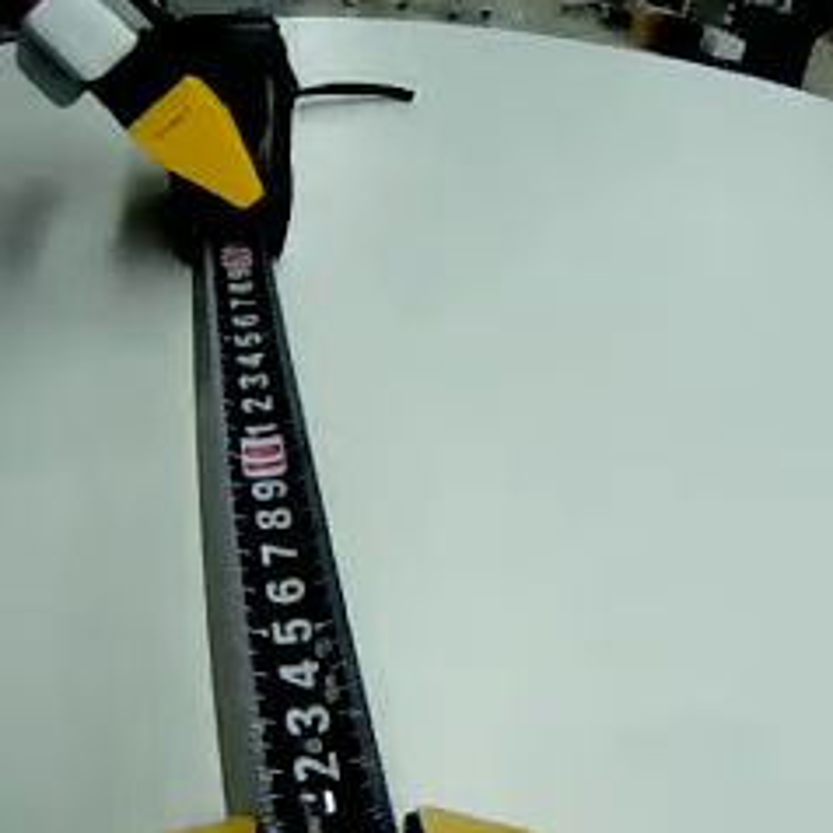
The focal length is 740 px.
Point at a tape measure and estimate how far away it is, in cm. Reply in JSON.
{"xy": [306, 775], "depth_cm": 12.3}
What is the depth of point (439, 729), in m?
0.152
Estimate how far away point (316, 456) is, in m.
0.205
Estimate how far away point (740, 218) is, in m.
0.352
